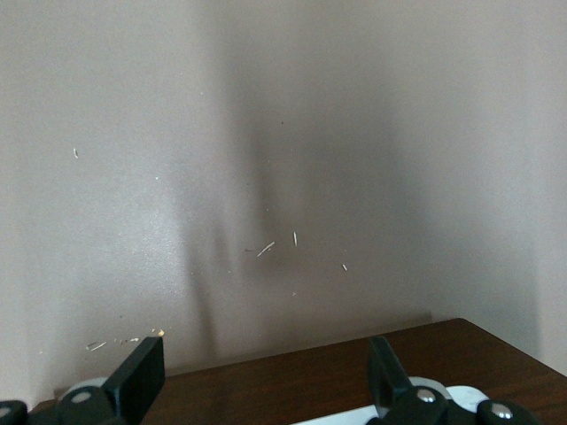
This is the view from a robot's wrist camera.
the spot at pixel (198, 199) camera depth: 25.3 cm
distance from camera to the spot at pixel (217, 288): 26.1 cm
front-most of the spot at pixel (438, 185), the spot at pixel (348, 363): the spot at pixel (348, 363)
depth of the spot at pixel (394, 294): 28.7 cm
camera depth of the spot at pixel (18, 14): 22.4 cm
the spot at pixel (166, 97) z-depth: 24.4 cm
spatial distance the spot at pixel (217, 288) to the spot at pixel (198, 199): 6.9 cm
